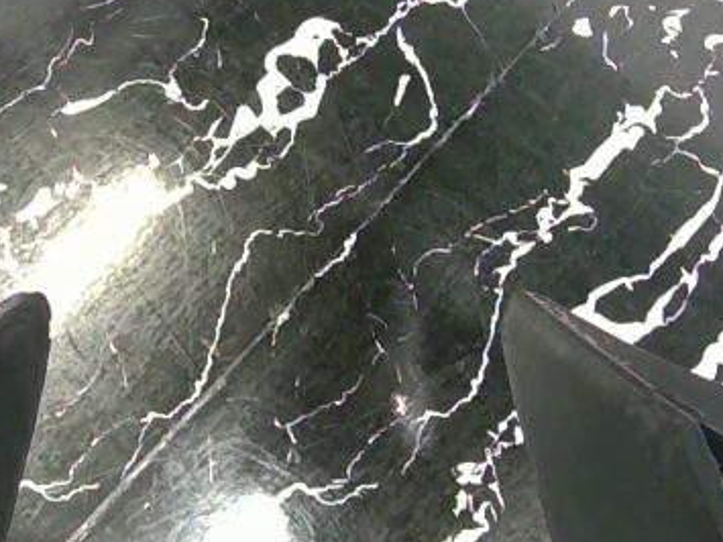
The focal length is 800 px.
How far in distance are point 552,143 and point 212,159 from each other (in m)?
0.11

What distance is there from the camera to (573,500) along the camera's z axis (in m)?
0.12

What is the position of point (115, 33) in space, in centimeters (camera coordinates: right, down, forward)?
(-8.6, -8.3, 26.7)

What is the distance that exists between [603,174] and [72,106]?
18.0cm

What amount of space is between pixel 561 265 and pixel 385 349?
62 mm

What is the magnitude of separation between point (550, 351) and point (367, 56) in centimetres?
16.4

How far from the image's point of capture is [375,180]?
26.5cm

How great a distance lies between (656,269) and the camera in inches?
10.43

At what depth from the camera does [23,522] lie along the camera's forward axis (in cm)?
25.1

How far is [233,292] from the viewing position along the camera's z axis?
260mm

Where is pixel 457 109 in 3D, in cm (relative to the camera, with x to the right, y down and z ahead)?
(3.2, -5.4, 26.8)

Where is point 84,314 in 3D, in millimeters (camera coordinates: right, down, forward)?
(-92, 15, 258)

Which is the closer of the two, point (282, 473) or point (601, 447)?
point (601, 447)

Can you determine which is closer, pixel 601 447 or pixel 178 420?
pixel 601 447

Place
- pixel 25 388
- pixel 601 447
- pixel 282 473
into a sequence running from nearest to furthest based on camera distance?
pixel 601 447 → pixel 25 388 → pixel 282 473

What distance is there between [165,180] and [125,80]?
0.127 ft

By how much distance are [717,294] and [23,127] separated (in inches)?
9.29

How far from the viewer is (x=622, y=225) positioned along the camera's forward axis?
26.6 centimetres

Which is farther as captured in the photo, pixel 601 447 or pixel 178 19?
pixel 178 19

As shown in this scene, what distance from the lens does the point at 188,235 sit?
26.1 cm

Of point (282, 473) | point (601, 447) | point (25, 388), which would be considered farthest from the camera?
point (282, 473)

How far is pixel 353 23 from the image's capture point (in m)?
0.27

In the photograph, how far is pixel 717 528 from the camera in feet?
0.28
